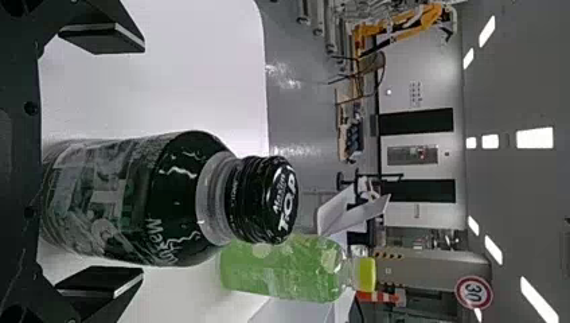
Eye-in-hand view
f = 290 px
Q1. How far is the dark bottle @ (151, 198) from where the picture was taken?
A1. Roughly 11.4 cm from the viewpoint.

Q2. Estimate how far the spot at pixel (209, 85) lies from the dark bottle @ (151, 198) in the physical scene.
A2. That's roughly 20.6 cm.

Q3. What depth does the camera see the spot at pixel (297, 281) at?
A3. Somewhere near 26.3 cm.

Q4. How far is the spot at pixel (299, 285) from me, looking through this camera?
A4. 26.4 cm.

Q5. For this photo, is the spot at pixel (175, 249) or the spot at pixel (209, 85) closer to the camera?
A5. The spot at pixel (175, 249), it seems.

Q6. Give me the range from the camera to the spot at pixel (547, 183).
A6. Close to 384.2 cm.

